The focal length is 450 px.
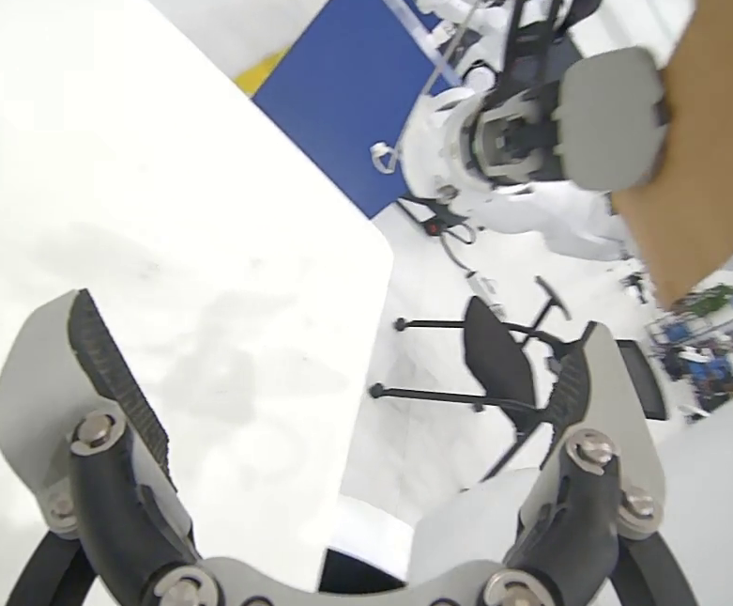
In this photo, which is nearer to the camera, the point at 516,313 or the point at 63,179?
the point at 63,179

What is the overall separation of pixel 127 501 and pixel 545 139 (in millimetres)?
250

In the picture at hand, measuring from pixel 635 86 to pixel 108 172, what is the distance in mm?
458

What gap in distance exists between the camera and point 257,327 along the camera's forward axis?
49.1 cm

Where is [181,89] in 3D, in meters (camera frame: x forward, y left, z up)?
(0.596, 0.252, 0.291)

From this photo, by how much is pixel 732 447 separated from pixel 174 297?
494 mm

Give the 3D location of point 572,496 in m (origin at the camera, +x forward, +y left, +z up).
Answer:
(0.078, -0.036, -0.034)

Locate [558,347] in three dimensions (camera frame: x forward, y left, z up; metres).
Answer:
(1.821, -0.772, -0.177)

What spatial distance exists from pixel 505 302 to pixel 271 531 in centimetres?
301.4

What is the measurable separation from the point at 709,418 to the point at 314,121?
1.527 metres

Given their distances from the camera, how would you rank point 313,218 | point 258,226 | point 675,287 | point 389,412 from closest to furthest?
1. point 675,287
2. point 258,226
3. point 313,218
4. point 389,412

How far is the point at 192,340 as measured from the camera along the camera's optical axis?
42.2cm

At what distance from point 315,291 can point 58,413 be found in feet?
1.719

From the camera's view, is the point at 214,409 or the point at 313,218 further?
the point at 313,218

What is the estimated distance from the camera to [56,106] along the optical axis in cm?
43.2

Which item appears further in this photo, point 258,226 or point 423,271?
point 423,271

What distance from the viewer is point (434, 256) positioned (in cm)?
275.9

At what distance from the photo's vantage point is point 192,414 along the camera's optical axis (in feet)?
1.265

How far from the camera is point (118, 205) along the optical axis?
0.434 m

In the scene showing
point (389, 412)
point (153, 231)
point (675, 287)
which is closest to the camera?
point (675, 287)

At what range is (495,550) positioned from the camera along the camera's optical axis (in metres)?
0.417

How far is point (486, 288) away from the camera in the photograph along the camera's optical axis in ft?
9.945

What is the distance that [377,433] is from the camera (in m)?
1.598
